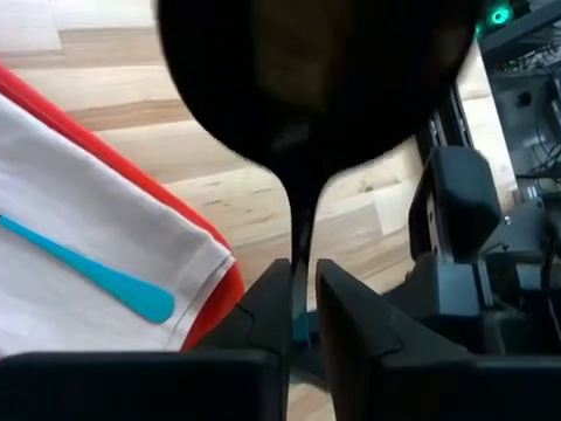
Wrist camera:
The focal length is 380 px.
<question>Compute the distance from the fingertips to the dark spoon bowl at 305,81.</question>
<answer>~5 cm</answer>
